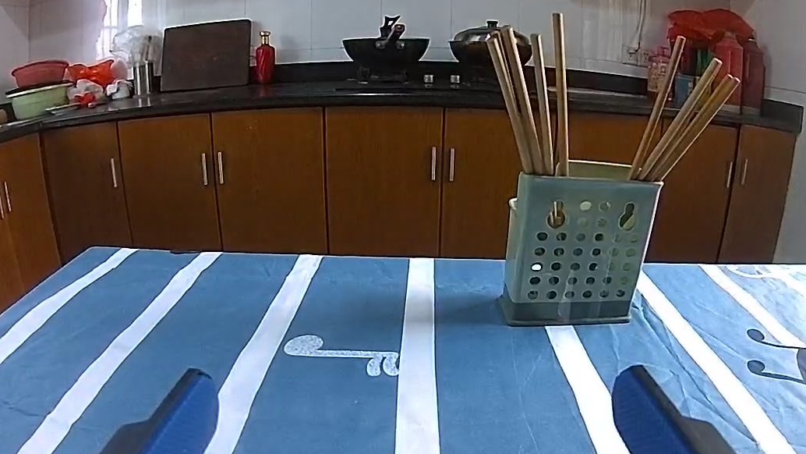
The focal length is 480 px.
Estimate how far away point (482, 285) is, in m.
0.513
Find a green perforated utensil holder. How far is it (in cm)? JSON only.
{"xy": [581, 230], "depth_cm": 40.2}
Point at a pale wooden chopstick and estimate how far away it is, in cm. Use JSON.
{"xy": [494, 44], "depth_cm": 31.2}
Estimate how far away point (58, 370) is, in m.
0.316
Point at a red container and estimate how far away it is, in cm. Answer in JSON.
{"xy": [48, 72], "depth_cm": 157.0}
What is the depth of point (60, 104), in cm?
166.3
